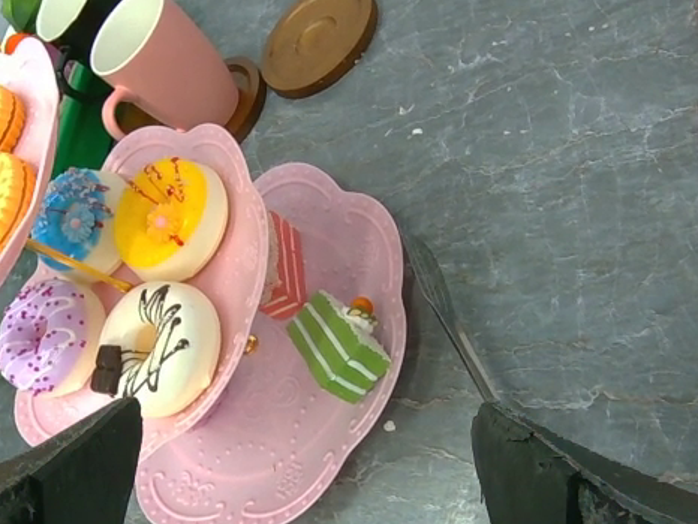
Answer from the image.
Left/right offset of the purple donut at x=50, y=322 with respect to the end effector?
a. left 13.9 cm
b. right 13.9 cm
a.
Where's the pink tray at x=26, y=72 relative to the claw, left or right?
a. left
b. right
a.
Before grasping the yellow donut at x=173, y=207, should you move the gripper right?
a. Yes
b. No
b.
